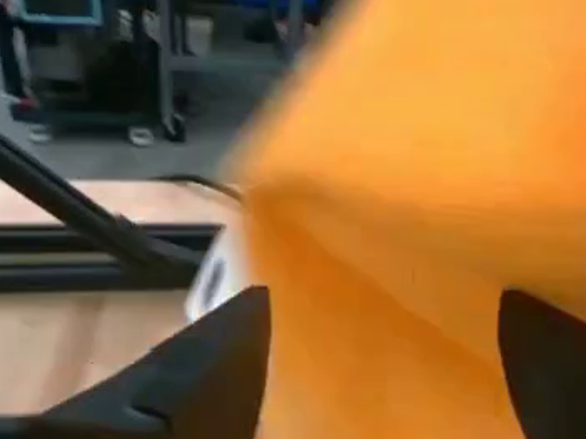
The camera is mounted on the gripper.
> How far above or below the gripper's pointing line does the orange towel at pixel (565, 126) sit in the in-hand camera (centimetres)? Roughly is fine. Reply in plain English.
Move 3 centimeters up.
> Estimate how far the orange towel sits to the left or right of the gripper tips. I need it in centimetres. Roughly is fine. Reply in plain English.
3 centimeters to the right, roughly.
